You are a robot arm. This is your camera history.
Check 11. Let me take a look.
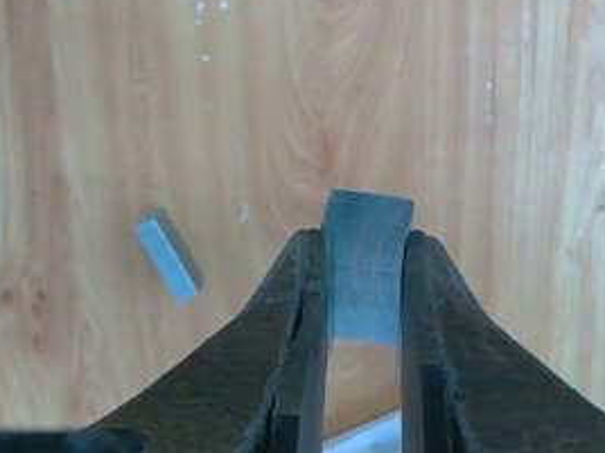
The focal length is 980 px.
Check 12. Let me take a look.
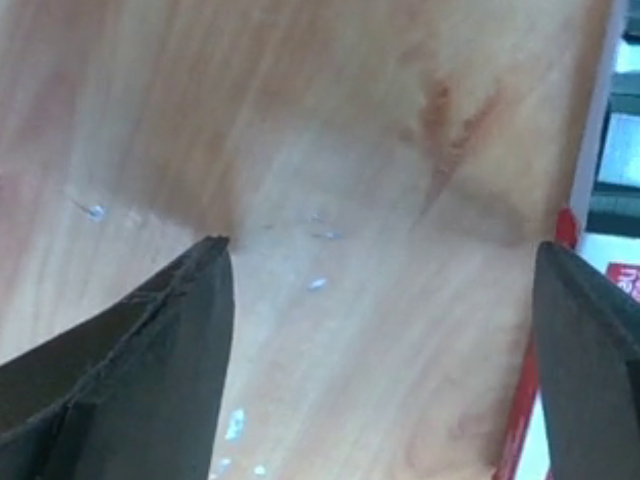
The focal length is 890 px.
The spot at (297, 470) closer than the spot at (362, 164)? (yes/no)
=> no
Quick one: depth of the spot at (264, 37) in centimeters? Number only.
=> 13.5
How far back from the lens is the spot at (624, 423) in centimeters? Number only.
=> 9.3
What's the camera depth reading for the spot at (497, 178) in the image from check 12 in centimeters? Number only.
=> 14.9
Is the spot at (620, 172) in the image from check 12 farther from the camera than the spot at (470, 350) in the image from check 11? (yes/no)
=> yes
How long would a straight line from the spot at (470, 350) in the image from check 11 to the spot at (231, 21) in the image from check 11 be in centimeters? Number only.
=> 22.7
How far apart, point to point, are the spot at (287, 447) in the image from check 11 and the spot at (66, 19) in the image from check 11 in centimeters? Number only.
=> 25.9
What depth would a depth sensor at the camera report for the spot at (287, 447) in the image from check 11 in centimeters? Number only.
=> 7.7
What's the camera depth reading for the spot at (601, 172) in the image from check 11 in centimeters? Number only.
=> 31.6
